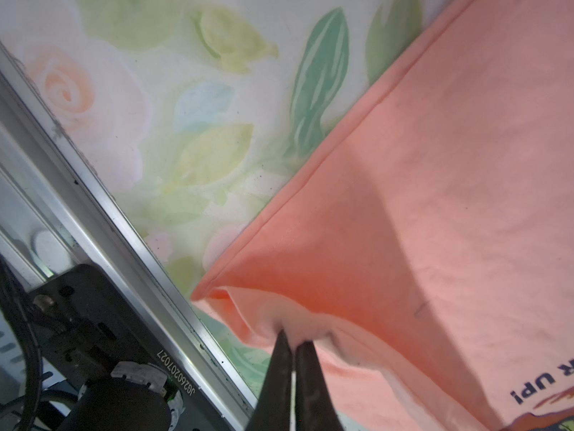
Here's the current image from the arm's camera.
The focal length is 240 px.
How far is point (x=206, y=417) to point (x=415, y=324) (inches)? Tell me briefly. About 6.2 inches, straight-line.
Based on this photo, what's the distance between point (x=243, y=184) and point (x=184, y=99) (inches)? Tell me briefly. approx 2.0 inches
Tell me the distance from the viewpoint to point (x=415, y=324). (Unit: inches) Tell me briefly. 6.6 inches from the camera.
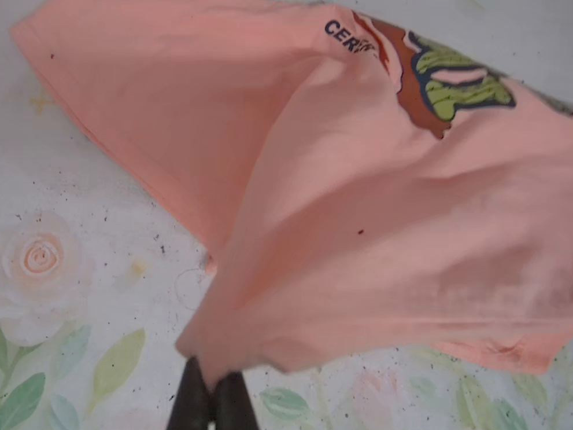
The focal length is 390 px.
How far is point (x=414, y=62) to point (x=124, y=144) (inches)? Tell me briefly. About 10.6 inches, straight-line.
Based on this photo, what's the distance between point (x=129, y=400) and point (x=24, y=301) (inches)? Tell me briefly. approx 4.4 inches
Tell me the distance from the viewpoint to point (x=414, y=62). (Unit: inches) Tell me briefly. 14.1 inches from the camera.
